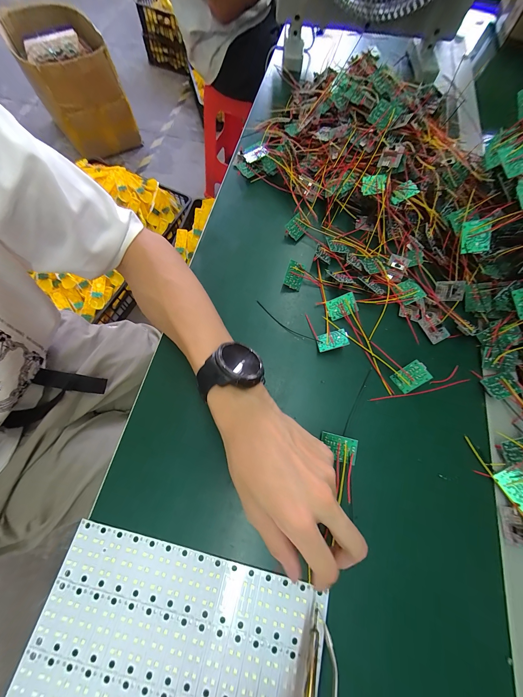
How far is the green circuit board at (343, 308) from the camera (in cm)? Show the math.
Opposite edges: (327, 313), (356, 301)
True size: about 4.0 cm
Size in the image = sqrt((356 - 327)^2 + (313 - 301)^2) = 31 px
Focal length: about 250 px
Distance = focal length * true size / size in the image = 250 * 4.0 / 31 = 32.3 cm
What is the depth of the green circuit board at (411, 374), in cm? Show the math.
Opposite edges: (397, 387), (426, 367)
True size: about 4.1 cm
Size in the image = sqrt((426 - 397)^2 + (387 - 367)^2) = 35 px
Distance = focal length * true size / size in the image = 250 * 4.1 / 35 = 29.3 cm
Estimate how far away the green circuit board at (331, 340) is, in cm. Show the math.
Opposite edges: (317, 345), (348, 336)
True size: about 3.9 cm
Size in the image = sqrt((348 - 317)^2 + (345 - 336)^2) = 32 px
Distance = focal length * true size / size in the image = 250 * 3.9 / 32 = 30.5 cm
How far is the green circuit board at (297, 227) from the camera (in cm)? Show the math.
Opposite edges: (304, 218), (289, 237)
True size: about 3.6 cm
Size in the image = sqrt((304 - 289)^2 + (237 - 218)^2) = 24 px
Distance = focal length * true size / size in the image = 250 * 3.6 / 24 = 37.5 cm
